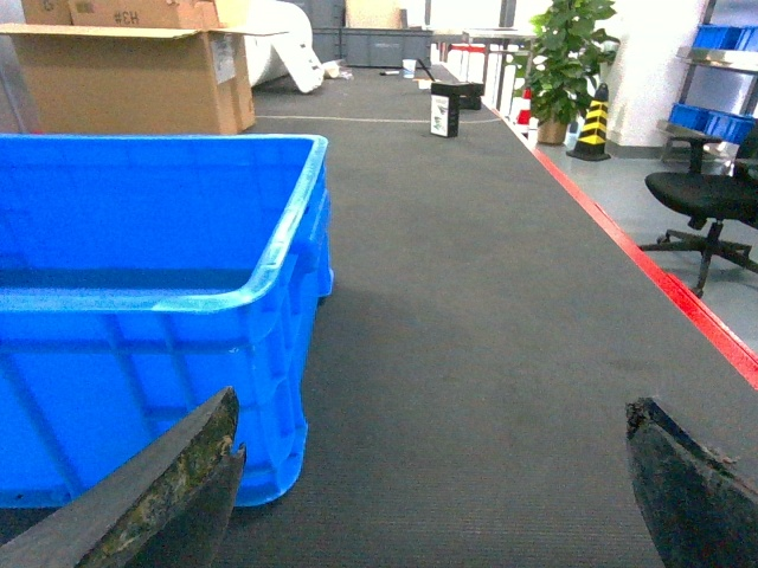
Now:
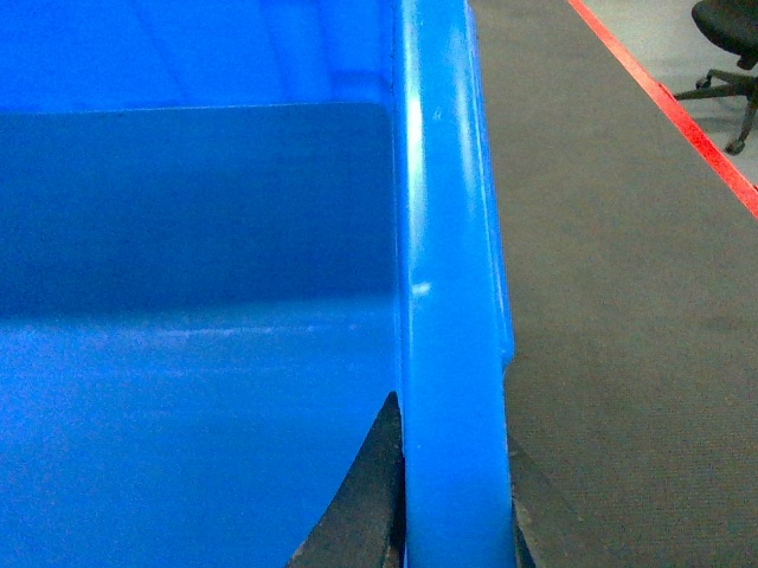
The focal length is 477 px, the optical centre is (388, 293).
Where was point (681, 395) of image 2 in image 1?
[588, 416]
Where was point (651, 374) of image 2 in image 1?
[563, 398]
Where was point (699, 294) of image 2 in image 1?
[614, 344]
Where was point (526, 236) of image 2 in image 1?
[465, 293]
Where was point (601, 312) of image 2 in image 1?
[523, 351]
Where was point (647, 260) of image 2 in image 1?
[570, 318]
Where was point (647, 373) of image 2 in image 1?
[558, 397]
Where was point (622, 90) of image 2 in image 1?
[565, 205]
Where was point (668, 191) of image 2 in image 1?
[595, 272]
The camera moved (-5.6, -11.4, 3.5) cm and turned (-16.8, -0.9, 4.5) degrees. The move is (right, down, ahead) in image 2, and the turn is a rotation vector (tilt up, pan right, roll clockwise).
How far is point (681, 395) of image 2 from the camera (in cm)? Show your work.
Match in image 1: (588, 416)
Lens distortion: small
Corrected for the turn = (588, 416) rotated by (16.8, 0.9, -4.5) degrees = (595, 258)
Disparity in y = 258 − 395 = -137 px
Pixels from centre = 258 − 293 = -35 px
Depth = (focal length × move down − pixels from centre × move ahead) ÷ disparity = (477 × (-11.4) − (-35) × 3.5) ÷ (-137) = (-5437.8 − (-122.5)) ÷ (-137) = -5315.3 ÷ (-137) = 38.8 cm
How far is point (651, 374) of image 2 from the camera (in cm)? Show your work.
Match in image 1: (563, 398)
Lens distortion: small
Corrected for the turn = (563, 398) rotated by (16.8, 0.9, -4.5) degrees = (571, 243)
Disparity in y = 243 − 374 = -131 px
Pixels from centre = 243 − 293 = -50 px
Depth = (focal length × move down − pixels from centre × move ahead) ÷ disparity = (477 × (-11.4) − (-50) × 3.5) ÷ (-131) = (-5437.8 − (-175)) ÷ (-131) = -5262.8 ÷ (-131) = 40.2 cm
